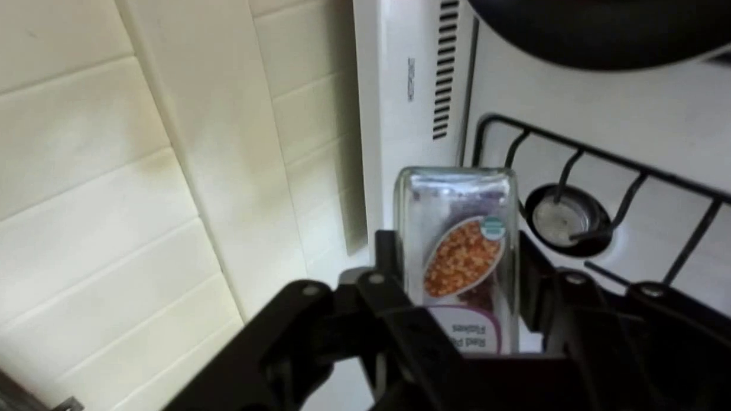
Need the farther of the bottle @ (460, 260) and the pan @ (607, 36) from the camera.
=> The pan lies farther out.
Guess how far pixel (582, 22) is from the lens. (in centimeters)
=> Estimated at 30.9 centimeters.
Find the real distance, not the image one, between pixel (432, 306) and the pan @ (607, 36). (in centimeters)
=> It comes to 25.7 centimeters.
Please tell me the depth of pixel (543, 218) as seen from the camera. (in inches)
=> Approximately 19.6 inches.
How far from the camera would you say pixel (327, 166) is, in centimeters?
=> Roughly 53.4 centimeters from the viewpoint.
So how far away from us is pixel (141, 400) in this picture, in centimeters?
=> It's about 48.2 centimeters away.
